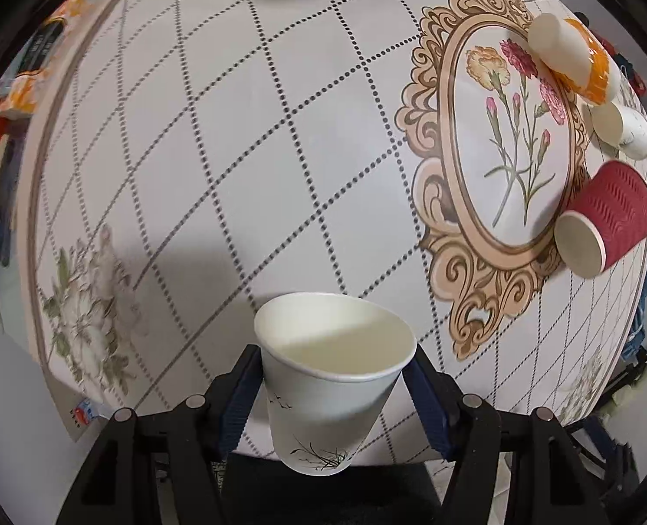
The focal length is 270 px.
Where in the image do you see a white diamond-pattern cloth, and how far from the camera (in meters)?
(242, 156), 0.150 meters

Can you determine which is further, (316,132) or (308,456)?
(316,132)

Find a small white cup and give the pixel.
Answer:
(621,127)

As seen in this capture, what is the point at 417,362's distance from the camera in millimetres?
94

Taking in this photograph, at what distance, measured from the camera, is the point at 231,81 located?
5.45 inches

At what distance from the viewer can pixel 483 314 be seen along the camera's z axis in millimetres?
181

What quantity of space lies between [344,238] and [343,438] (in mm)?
113

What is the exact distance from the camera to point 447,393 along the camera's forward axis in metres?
0.073

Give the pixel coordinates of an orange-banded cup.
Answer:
[568, 61]

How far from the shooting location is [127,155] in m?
0.141

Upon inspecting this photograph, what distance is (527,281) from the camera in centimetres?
18.0

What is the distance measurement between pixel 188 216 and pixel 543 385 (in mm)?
391

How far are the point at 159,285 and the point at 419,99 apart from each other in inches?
8.62

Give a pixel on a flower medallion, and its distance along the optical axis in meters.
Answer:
[503, 156], 0.159 meters

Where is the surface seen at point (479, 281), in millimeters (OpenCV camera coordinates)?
(117, 13, 175)

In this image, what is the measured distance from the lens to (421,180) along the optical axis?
0.523 feet

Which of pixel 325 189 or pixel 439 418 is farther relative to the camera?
pixel 325 189

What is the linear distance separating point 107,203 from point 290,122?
0.474 ft

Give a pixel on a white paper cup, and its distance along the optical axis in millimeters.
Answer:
(330, 382), 80 millimeters

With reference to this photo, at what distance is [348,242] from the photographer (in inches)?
6.46

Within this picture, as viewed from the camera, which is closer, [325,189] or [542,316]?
[325,189]

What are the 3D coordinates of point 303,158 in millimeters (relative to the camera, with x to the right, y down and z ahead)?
(-12, -64, 153)
